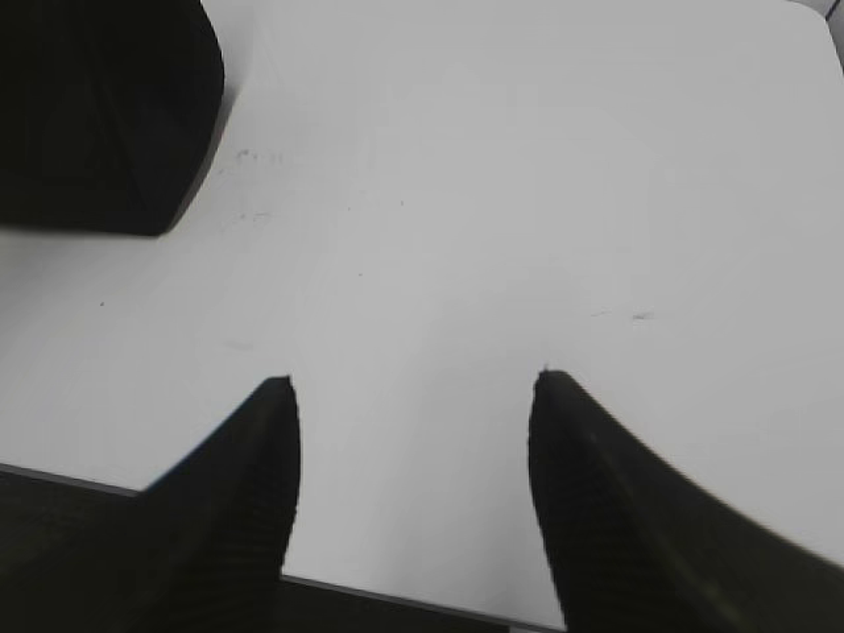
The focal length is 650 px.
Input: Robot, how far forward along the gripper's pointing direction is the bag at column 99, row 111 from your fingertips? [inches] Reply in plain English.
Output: Depth-wise, along the approach, the bag at column 99, row 111 lies in front of the fingers by 8.6 inches.
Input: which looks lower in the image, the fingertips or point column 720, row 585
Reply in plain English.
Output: In the image, point column 720, row 585 appears lower than the fingertips.
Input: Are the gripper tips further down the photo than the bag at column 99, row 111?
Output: Yes.
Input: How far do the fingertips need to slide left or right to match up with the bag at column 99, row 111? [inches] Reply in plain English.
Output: Measured sideways from the fingers, the position of the bag at column 99, row 111 is 5.7 inches to the left.
